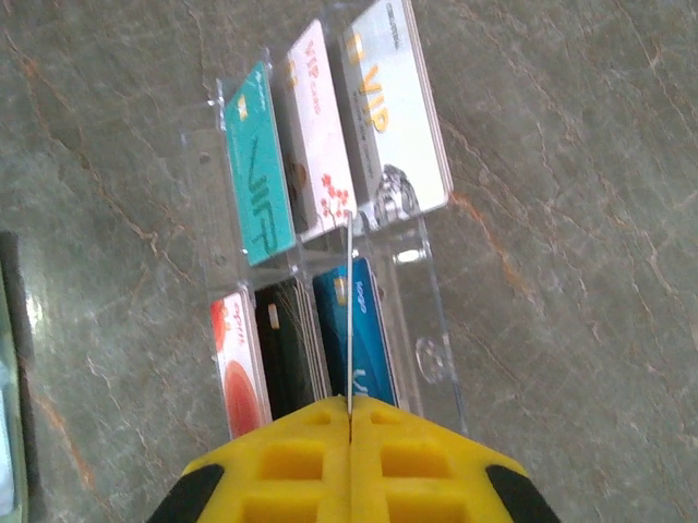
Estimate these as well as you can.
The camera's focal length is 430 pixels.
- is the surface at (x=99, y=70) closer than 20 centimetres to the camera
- Nope.
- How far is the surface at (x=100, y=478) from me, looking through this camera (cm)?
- About 22.3 centimetres from the camera.
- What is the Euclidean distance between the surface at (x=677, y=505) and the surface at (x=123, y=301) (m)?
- They're about 0.355 metres apart.
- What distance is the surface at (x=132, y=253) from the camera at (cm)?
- Close to 24.1 centimetres.
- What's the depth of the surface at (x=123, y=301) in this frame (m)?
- Close to 0.237 metres.
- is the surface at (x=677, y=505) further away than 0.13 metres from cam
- Yep.
